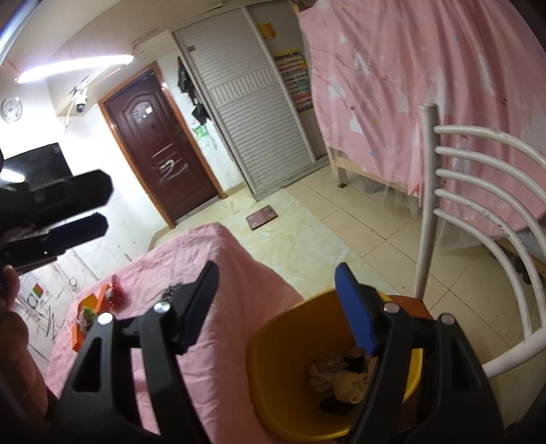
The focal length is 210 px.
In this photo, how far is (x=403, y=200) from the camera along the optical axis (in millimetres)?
1068

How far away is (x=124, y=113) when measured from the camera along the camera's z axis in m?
1.910

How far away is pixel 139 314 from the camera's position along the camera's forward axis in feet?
0.804

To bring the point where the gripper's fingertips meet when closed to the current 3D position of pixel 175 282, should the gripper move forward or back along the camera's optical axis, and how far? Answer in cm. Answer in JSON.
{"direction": "forward", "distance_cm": 14.8}

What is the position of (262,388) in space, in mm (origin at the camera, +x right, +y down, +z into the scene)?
(-18, 233, 212)

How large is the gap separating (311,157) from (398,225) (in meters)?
1.311

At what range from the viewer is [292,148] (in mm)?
2098

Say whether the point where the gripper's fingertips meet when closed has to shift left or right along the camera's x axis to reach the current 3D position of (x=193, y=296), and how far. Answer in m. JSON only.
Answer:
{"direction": "left", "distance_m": 0.037}

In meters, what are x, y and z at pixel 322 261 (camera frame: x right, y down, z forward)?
(0.274, 0.273, 1.211)

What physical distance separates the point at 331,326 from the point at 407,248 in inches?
36.01

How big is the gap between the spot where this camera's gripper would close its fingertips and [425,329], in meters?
0.092

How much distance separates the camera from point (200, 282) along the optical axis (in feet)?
0.304

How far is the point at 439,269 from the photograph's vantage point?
0.789m

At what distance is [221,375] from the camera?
0.151 metres

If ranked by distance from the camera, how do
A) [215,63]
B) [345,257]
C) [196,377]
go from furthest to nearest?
[215,63] > [345,257] > [196,377]

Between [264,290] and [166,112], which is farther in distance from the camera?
[166,112]

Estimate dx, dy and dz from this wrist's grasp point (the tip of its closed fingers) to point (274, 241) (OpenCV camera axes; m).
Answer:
(-0.014, 0.158, 1.417)

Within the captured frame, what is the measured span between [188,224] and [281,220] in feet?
4.459

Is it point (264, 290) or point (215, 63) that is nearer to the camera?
point (264, 290)

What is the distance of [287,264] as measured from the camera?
1.303 metres

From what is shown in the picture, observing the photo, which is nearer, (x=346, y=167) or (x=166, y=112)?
(x=346, y=167)

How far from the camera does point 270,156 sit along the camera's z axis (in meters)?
2.060

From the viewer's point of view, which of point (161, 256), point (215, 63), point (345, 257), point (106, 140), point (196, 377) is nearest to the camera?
point (196, 377)

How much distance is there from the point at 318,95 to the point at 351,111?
0.378 m

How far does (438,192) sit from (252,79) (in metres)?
1.950

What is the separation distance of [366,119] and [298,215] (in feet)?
3.029

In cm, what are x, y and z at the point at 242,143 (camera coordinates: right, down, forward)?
(-32.7, -68.9, 191.8)
